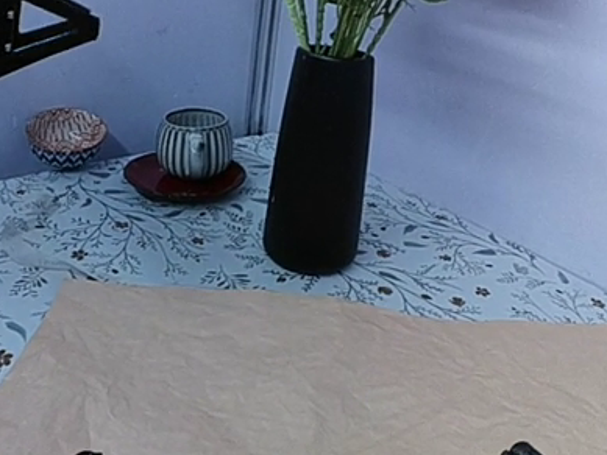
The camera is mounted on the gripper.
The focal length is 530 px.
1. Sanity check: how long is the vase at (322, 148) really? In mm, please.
about 208 mm
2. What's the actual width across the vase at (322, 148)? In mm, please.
about 85 mm
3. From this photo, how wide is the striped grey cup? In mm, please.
about 93 mm
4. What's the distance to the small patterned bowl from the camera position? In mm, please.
about 733 mm
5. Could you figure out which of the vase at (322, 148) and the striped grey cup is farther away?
the striped grey cup
